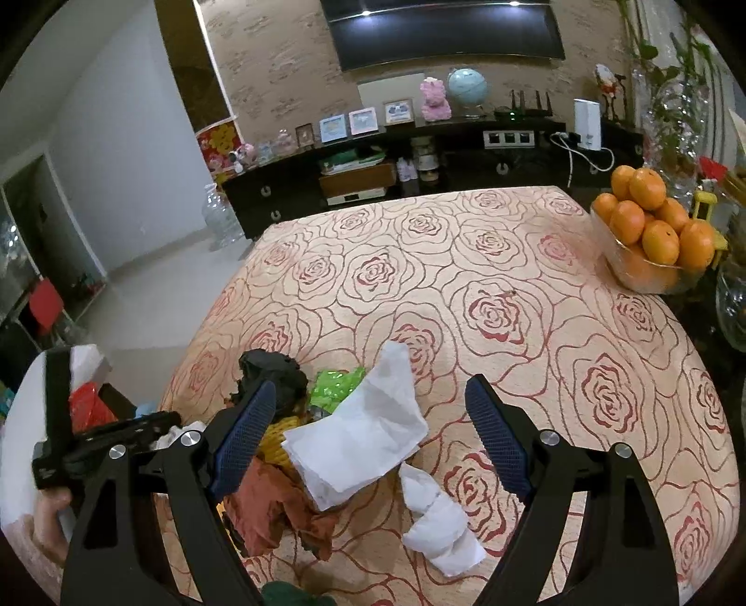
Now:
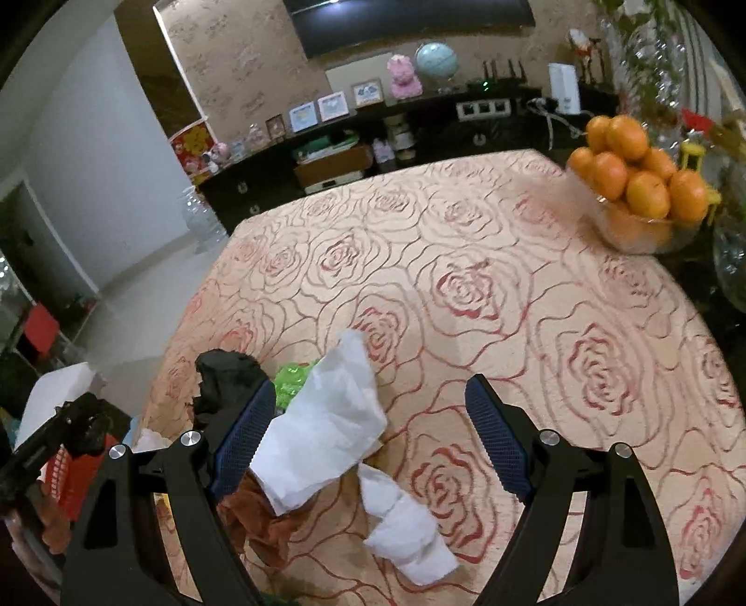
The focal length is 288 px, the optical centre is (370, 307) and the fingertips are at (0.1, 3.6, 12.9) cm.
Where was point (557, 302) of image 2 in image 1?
[575, 332]
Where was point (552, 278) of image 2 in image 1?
[570, 311]
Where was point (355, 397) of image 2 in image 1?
[403, 405]
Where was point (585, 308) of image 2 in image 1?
[598, 339]
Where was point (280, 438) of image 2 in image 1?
[334, 438]
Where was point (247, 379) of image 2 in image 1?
[289, 380]
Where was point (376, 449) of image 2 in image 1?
[414, 452]
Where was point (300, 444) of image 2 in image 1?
[353, 444]
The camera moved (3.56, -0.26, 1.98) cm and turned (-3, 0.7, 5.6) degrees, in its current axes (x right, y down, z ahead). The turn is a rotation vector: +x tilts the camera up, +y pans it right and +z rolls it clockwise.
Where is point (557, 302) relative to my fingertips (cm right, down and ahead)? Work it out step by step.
Match in image 1: (575, 332)
Lens distortion: too large to triangulate
Depth by eye ≈ 21.5 cm
Right of the camera ≈ 16.5 cm
Down from the camera ≈ -0.4 cm
Offset = (right, down, depth) - fingertips = (16.5, -0.4, 21.5) - (0.1, 3.6, 12.9) = (16.4, -4.0, 8.6) cm
Would closing now pinch that exact spot? no
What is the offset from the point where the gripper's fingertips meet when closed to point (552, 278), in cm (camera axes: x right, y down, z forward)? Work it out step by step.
Match in image 1: (570, 311)
Lens distortion: too large to triangulate
Depth by eye ≈ 23.4 cm
Right of the camera ≈ 17.2 cm
Down from the camera ≈ -2.7 cm
Offset = (right, down, depth) - fingertips = (17.2, -2.7, 23.4) - (0.1, 3.6, 12.9) = (17.1, -6.3, 10.5) cm
Would closing now pinch that exact spot? no
